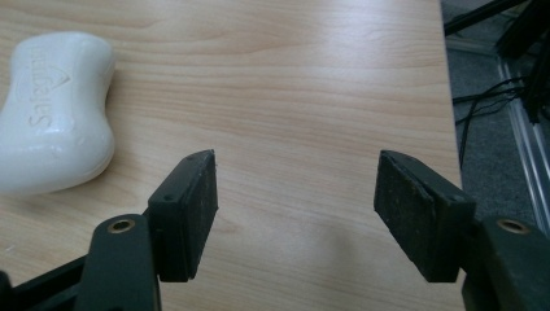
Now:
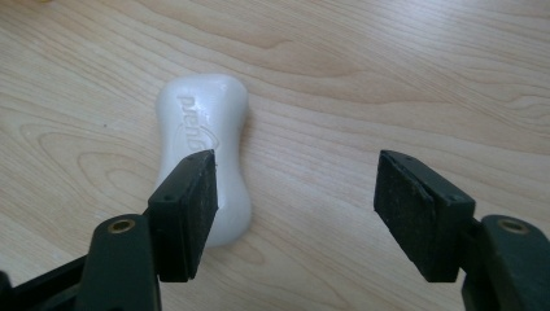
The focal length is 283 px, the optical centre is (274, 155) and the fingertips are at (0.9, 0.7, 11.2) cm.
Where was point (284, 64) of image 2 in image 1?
[160, 36]
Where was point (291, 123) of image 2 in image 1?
[166, 78]
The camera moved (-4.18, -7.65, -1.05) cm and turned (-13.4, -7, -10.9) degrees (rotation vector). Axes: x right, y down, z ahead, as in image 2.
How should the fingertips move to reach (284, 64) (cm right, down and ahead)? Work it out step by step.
Match in image 1: (160, 36)
Lens distortion: small
Without the rotation = (160, 36) rotated by (13.4, 7, 10.9) degrees = (218, -65)
Shift in y = -65 - 64 = -129 px
Pixels from centre = -65 - 155 = -220 px
Depth = (focal length × move down - pixels from centre × move ahead) / shift = (283 × (-7.65) - (-220) × (-1.05)) / (-129) = (-2164.95 - 231) / (-129) = -2395.95 / (-129) = 18.6 cm
Right of the camera = (x - centre x) × depth / focal length = (284 - 274) × 18.6 / 283 = 0.7 cm
Down from the camera = (y - centre y) × depth / focal length = (64 - 155) × 18.6 / 283 = -6.0 cm
From the fingertips = (right, down, depth) - fingertips = (0.7, -6.0, 18.6) - (0.9, 0.7, 11.2) = (-0.2, -6.7, 7.4) cm
Between the fingers? no
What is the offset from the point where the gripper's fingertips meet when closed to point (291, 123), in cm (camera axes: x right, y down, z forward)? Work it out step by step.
Match in image 1: (166, 78)
Lens distortion: small
Without the rotation = (166, 78) rotated by (13.4, 7, 10.9) degrees = (219, -13)
Shift in y = -13 - 123 = -136 px
Pixels from centre = -13 - 155 = -168 px
Depth = (focal length × move down - pixels from centre × move ahead) / shift = (283 × (-7.65) - (-168) × (-1.05)) / (-136) = (-2164.95 - 176.4) / (-136) = -2341.35 / (-136) = 17.2 cm
Right of the camera = (x - centre x) × depth / focal length = (291 - 274) × 17.2 / 283 = 1.0 cm
Down from the camera = (y - centre y) × depth / focal length = (123 - 155) × 17.2 / 283 = -1.9 cm
From the fingertips = (right, down, depth) - fingertips = (1.0, -1.9, 17.2) - (0.9, 0.7, 11.2) = (0.1, -2.6, 6.0) cm
Between the fingers? no
